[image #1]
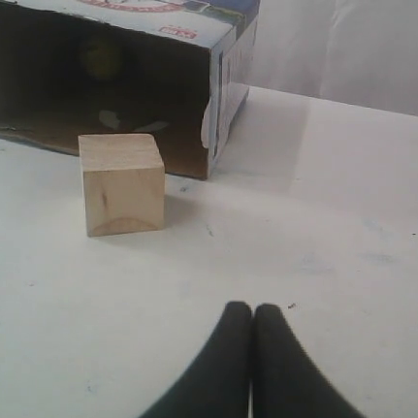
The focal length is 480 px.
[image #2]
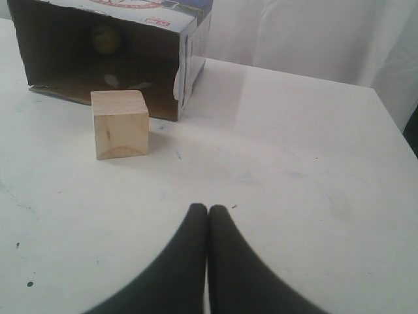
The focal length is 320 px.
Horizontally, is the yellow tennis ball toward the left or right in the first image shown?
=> Left
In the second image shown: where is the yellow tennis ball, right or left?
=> Left
